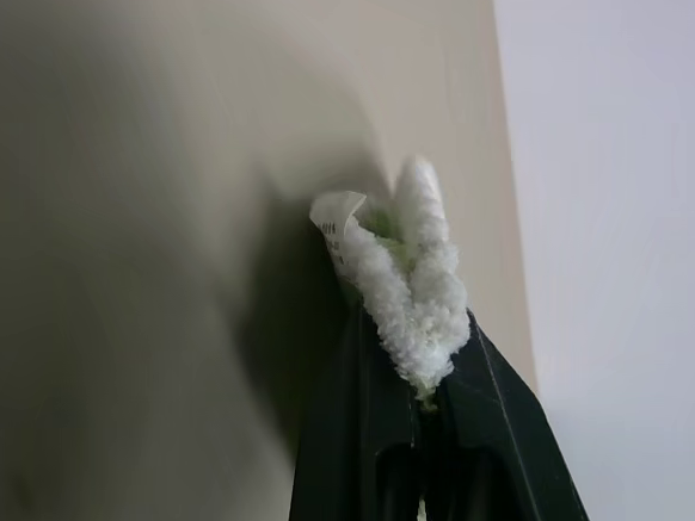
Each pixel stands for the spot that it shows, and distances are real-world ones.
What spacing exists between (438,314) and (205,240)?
0.043 m

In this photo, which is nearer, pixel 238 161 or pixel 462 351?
pixel 462 351

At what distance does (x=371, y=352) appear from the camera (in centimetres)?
6.5

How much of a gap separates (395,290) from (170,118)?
0.047 meters

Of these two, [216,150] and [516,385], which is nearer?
[516,385]

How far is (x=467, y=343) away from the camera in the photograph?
68 millimetres

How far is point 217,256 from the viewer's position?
0.086 metres

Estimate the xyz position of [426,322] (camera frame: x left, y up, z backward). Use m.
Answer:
(-0.011, -0.009, -0.066)

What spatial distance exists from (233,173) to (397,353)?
4.8 centimetres

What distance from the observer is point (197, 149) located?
3.26 inches

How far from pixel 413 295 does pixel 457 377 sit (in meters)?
0.014

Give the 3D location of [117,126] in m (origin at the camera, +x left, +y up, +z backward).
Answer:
(0.034, 0.020, -0.070)

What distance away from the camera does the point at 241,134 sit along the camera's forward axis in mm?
92

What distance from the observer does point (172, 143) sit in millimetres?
78

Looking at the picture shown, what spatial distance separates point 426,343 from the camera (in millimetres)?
65

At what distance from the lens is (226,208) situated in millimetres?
88

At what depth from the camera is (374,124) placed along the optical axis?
145mm

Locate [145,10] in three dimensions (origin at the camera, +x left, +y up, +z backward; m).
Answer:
(0.032, 0.040, -0.075)

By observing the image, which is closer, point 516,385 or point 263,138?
point 516,385

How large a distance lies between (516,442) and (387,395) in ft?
0.057
